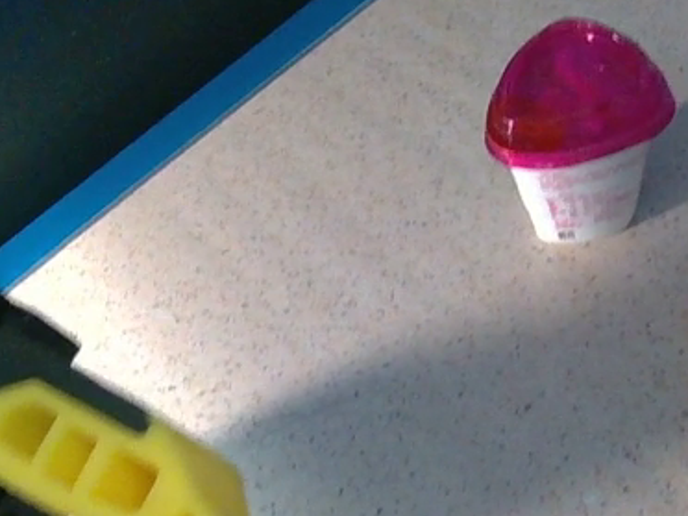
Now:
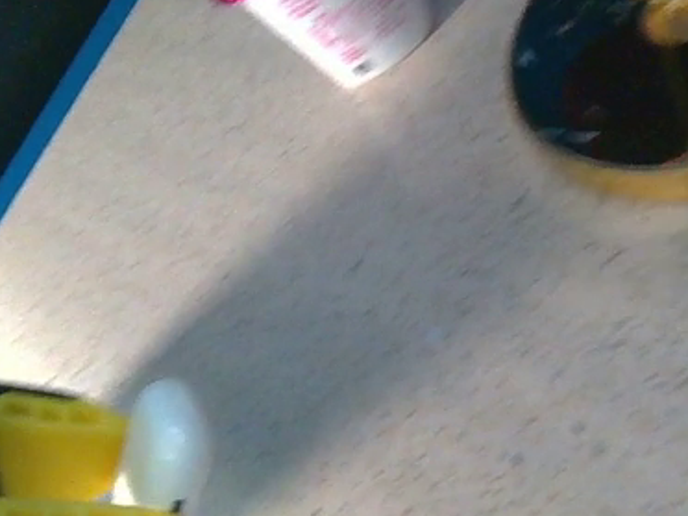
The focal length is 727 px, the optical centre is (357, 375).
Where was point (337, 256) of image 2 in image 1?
[507, 391]
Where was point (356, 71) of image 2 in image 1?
[559, 234]
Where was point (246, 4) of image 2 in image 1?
[514, 170]
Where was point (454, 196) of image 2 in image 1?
[627, 384]
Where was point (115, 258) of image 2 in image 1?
[263, 295]
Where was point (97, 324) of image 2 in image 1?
[234, 353]
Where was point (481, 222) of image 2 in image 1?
[650, 417]
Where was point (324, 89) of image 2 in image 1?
[516, 229]
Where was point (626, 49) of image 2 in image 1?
out of view
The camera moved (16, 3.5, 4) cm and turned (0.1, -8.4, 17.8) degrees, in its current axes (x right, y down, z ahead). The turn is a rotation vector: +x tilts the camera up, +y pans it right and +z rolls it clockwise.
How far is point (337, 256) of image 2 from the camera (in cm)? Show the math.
Match in image 1: (507, 391)
Lens distortion: small
Without the rotation = (507, 391) rotated by (-0.1, 8.4, -17.8) degrees = (618, 327)
Parallax in x = 618 − 337 = 281 px
Pixels from centre = 618 − 357 = 261 px
Depth = (focal length × move right − pixels from centre × move ahead) / parallax = (727 × 16 − 261 × 4) / 281 = (11632 − 1044) / 281 = 10588 / 281 = 37.7 cm
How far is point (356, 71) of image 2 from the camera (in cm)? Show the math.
Match in image 1: (559, 234)
Lens distortion: small
Without the rotation = (559, 234) rotated by (-0.1, 8.4, -17.8) degrees = (621, 154)
Parallax in x = 621 − 356 = 265 px
Pixels from centre = 621 − 357 = 264 px
Depth = (focal length × move right − pixels from centre × move ahead) / parallax = (727 × 16 − 264 × 4) / 265 = (11632 − 1056) / 265 = 10576 / 265 = 39.9 cm
